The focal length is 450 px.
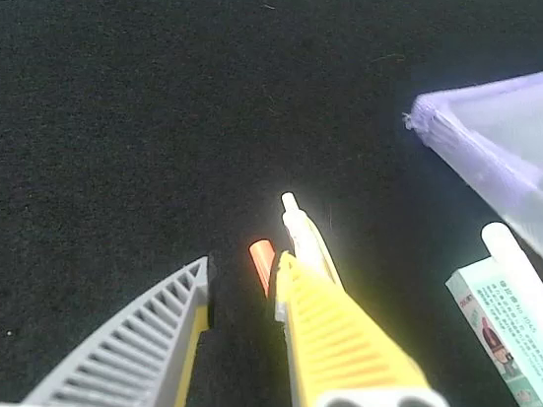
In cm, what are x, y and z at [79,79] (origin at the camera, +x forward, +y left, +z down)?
(24.5, 10.6, -6.9)

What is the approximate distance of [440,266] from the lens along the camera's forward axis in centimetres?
19.5

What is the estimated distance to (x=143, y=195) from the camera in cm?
20.8

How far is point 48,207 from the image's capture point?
20.3 cm

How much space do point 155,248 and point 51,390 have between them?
120 millimetres

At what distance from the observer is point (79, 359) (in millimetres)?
84

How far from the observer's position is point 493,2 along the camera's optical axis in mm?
289

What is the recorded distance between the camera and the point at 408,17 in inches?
10.97

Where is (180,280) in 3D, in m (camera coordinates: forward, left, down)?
(0.118, 0.024, 0.020)

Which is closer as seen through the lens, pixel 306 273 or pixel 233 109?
pixel 306 273

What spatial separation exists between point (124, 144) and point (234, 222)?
71 mm

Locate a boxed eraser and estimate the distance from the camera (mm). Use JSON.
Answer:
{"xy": [507, 341], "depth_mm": 164}

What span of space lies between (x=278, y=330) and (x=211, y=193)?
0.071 meters

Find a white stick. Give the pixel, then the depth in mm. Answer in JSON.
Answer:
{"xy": [530, 287], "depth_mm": 174}

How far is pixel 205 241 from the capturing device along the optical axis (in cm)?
19.7

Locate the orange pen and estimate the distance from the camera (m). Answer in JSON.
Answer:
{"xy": [261, 258], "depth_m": 0.186}

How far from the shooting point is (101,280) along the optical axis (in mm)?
187

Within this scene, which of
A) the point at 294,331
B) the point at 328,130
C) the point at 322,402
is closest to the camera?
the point at 322,402

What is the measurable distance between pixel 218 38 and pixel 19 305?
0.582ft

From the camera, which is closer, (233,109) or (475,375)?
(475,375)
